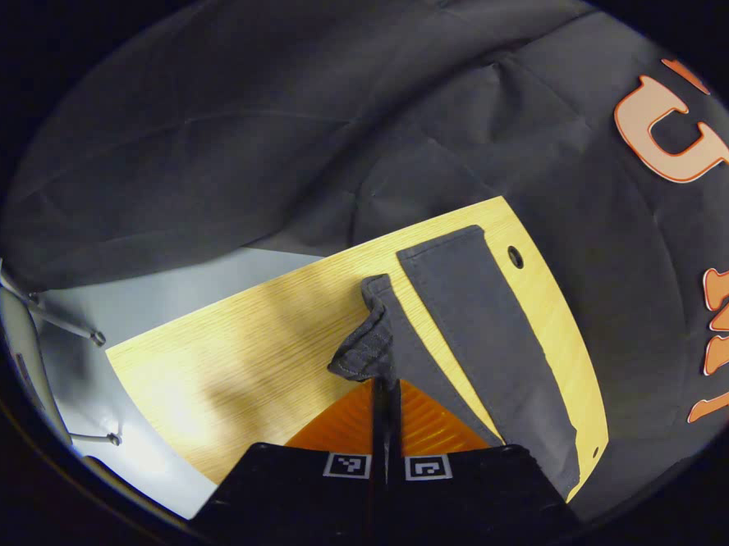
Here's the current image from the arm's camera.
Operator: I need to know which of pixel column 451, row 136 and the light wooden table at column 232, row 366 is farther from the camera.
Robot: Pixel column 451, row 136
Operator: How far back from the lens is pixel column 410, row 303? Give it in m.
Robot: 0.321 metres
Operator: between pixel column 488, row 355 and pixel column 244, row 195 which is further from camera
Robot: Pixel column 244, row 195
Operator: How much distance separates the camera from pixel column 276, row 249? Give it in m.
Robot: 1.132 metres
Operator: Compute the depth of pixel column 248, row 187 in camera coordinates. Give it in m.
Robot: 0.624 metres
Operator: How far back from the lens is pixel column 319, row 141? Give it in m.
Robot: 0.555 metres
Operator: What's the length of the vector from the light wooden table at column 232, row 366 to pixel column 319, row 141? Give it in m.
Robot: 0.575 metres
